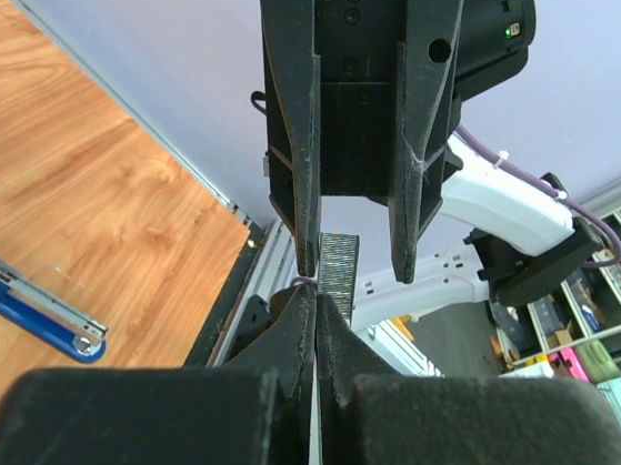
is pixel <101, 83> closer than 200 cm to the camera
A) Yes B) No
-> A) Yes
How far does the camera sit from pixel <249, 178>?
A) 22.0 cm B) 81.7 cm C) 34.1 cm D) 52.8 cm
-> B) 81.7 cm
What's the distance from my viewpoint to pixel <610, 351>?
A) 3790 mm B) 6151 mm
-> A) 3790 mm
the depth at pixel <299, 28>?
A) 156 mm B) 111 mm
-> A) 156 mm
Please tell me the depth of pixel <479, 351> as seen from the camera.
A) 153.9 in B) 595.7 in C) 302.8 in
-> A) 153.9 in
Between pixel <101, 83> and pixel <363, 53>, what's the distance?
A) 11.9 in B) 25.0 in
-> B) 25.0 in
